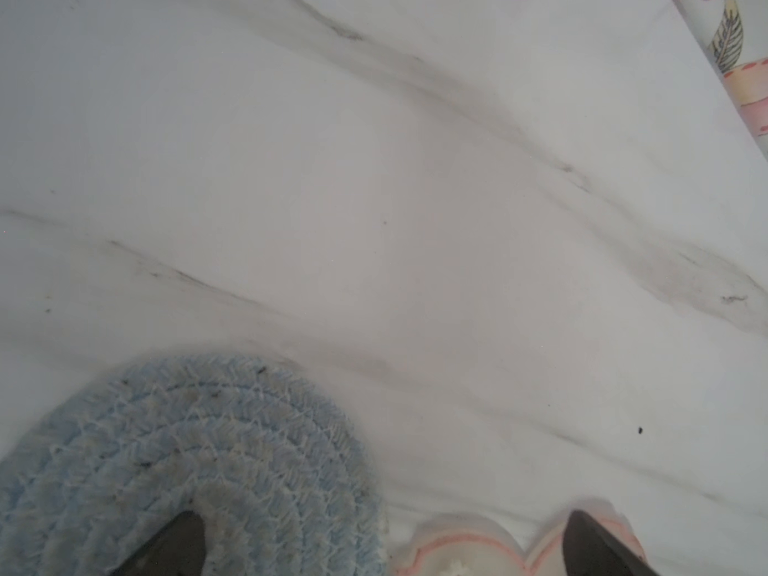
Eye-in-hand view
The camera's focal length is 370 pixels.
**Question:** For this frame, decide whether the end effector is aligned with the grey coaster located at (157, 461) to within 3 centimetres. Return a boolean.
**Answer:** False

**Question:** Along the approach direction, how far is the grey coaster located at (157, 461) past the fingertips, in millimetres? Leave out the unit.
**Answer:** 14

